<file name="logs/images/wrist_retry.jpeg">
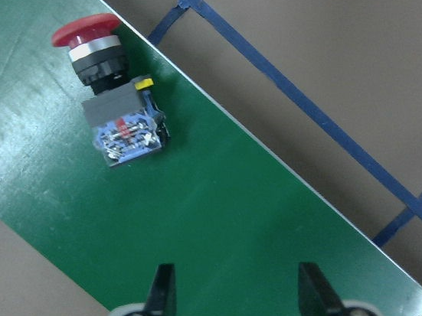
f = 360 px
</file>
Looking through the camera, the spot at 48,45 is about 21 cm away.
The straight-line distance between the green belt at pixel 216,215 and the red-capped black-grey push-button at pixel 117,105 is 9 cm.
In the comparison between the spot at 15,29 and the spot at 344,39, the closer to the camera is the spot at 15,29.
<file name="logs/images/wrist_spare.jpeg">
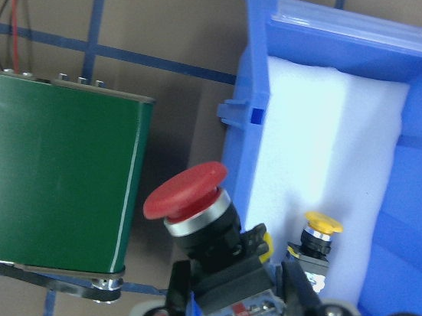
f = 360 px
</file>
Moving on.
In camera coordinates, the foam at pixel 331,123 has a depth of 36 cm.
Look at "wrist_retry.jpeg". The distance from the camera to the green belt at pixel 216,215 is 22 cm.
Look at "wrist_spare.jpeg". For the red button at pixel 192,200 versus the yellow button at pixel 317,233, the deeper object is the yellow button.
